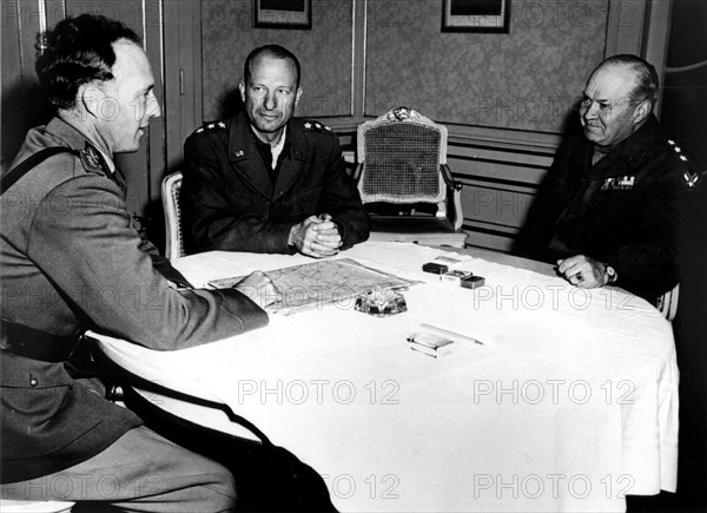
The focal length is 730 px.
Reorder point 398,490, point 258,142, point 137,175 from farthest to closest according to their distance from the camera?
1. point 137,175
2. point 258,142
3. point 398,490

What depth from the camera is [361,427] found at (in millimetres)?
1446

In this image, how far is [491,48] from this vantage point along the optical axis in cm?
543

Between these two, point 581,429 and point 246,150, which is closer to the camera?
point 581,429

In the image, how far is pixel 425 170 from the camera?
5141 mm

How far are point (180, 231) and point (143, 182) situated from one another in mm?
1952

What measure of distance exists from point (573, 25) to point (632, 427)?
13.2 ft

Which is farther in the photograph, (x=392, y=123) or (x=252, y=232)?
(x=392, y=123)

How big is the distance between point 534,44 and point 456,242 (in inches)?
65.0

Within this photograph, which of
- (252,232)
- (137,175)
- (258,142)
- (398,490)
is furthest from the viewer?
(137,175)

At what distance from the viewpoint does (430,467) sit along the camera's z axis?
4.59 ft

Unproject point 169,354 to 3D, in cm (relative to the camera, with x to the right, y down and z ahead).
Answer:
(-42, 22, 166)

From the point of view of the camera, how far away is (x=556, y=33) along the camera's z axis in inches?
200

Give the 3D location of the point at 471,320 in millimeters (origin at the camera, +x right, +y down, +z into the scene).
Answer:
(306, 165, 1896)

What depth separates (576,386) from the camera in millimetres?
1524

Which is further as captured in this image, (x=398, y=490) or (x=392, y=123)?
(x=392, y=123)

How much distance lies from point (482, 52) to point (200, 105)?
2.12m

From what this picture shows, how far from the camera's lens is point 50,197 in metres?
1.55

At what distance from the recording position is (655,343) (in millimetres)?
1779

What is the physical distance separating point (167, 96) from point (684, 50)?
325 cm

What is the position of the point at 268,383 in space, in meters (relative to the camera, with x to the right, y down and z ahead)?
(-0.18, 0.27, 1.53)

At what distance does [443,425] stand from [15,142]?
362 centimetres

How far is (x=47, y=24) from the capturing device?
4223 millimetres
